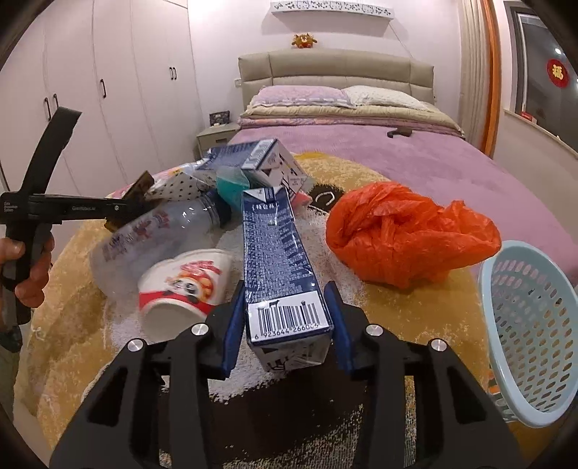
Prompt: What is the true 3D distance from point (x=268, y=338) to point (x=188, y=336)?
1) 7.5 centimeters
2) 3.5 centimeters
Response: 2

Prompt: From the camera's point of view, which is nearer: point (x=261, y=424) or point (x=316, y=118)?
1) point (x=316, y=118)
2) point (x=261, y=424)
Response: 2

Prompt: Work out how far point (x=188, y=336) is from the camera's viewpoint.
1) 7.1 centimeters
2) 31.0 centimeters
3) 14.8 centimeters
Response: 1

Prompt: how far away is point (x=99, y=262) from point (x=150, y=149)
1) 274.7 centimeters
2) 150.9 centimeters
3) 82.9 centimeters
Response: 2

